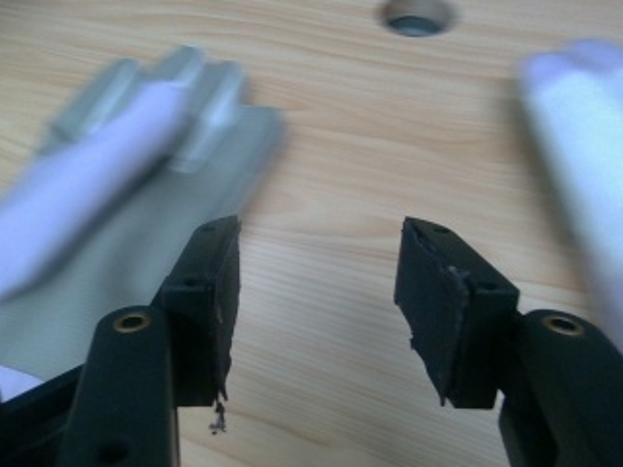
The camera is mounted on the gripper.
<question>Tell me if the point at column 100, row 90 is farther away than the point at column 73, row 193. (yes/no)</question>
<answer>Yes.</answer>
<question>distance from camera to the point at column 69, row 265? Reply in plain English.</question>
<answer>I'd estimate 152 millimetres.</answer>
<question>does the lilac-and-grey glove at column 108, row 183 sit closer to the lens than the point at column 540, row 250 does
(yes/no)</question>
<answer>Yes.</answer>
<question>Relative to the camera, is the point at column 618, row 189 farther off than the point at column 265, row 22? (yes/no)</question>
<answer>No.</answer>
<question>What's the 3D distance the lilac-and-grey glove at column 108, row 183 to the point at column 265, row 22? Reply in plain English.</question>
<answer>Somewhere around 182 millimetres.</answer>
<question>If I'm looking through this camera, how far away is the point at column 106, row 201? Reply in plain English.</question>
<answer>About 158 millimetres.</answer>
